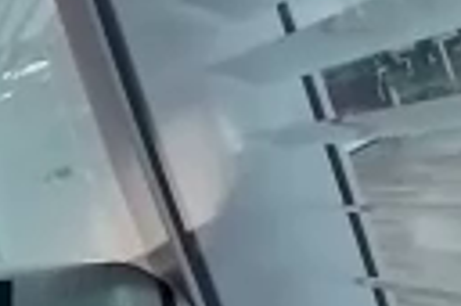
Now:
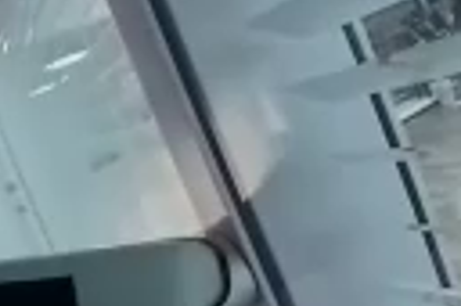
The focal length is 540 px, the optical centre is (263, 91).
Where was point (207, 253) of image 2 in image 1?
moved
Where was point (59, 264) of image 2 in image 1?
moved
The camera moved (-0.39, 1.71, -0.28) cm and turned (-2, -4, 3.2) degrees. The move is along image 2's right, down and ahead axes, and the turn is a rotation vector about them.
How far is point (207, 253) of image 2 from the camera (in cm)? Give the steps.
In image 1: it moved, so can't triangulate
Depth ~ 17.6 cm
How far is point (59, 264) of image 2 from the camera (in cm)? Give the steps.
In image 1: it moved, so can't triangulate
Depth ~ 15.1 cm
